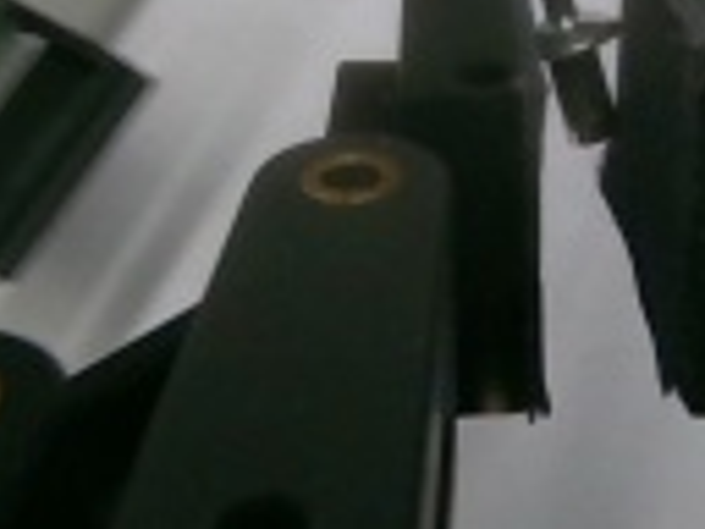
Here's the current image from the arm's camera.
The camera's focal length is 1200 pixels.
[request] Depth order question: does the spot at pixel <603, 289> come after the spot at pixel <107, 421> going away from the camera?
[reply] yes
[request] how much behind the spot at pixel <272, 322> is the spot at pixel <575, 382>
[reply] 98 mm
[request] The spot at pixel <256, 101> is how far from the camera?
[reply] 167 mm
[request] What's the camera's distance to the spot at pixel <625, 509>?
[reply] 166 mm
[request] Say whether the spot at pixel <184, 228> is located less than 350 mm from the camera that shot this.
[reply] yes
